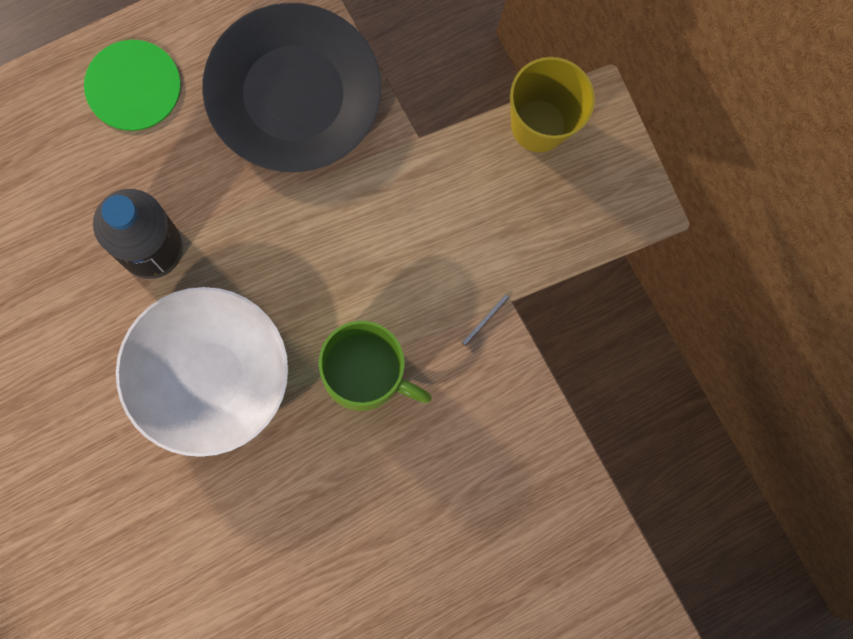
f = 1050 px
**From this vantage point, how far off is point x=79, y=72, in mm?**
Close to 1143 mm.

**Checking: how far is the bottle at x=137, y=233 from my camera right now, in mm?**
Approximately 992 mm.

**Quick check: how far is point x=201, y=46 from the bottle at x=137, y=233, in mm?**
Around 276 mm, point to point.

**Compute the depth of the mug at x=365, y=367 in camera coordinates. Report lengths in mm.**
Roughly 1108 mm.

